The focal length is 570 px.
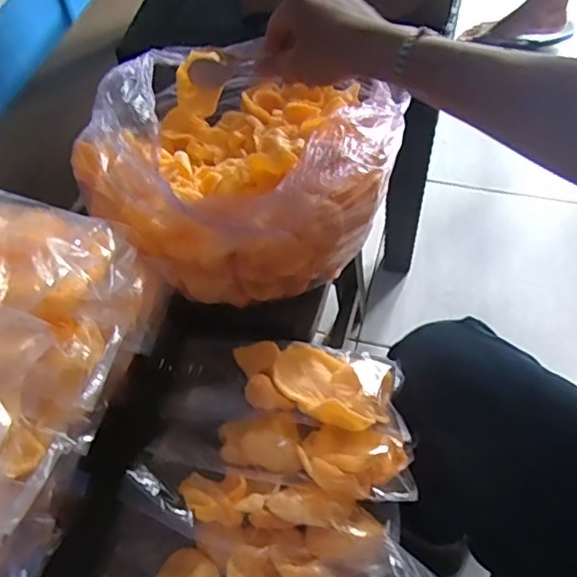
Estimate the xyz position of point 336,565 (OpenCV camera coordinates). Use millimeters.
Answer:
(33, 188, 388)

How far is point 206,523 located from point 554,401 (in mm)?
293

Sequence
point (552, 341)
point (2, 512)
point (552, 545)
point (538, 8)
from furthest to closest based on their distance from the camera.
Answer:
1. point (538, 8)
2. point (552, 341)
3. point (552, 545)
4. point (2, 512)

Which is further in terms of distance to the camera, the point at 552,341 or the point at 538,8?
the point at 538,8

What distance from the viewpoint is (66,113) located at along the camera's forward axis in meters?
1.092

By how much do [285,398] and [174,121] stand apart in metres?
0.322

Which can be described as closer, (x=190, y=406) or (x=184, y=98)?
(x=190, y=406)

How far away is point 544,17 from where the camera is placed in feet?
4.431

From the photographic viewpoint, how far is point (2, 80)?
3.647 feet

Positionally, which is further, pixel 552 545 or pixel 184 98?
pixel 184 98

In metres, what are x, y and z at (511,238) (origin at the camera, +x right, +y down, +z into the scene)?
(0.401, -0.090, 1.033)

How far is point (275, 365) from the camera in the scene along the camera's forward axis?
1.551ft

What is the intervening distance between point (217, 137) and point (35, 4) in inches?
32.42

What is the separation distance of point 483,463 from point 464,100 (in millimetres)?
294

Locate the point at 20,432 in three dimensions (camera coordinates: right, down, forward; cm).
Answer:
(-16.5, 8.9, 35.4)

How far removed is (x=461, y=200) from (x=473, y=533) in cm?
74.7

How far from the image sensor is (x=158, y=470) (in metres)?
0.416

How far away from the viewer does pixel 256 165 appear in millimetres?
516

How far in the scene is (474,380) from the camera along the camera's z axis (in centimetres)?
48.8

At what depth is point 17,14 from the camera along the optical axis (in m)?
1.129

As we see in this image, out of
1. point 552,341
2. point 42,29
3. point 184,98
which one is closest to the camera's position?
point 184,98

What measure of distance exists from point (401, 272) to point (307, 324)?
57.2 cm

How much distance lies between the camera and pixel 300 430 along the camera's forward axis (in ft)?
1.459
